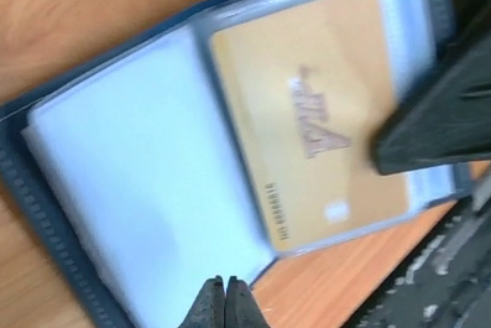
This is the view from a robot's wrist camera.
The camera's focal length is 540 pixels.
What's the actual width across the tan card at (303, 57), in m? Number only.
0.055
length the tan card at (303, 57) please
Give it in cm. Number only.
8.4
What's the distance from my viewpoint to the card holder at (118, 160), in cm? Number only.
16.9
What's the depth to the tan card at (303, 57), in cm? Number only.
17.2
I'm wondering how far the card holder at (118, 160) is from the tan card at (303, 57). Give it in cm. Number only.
6.8
